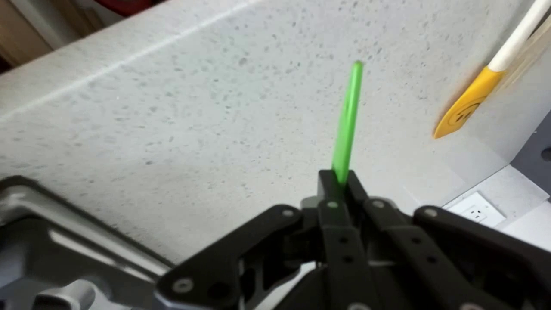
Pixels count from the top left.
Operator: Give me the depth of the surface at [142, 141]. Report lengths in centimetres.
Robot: 18.7 centimetres.
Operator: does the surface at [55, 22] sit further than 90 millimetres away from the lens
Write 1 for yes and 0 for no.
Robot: 1
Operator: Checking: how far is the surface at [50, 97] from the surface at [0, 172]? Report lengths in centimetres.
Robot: 4.9 centimetres.
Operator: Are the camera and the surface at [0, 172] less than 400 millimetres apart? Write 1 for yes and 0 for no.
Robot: 1
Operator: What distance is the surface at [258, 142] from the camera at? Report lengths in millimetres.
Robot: 238 millimetres.
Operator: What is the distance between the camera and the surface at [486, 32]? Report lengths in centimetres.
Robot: 28.7 centimetres.
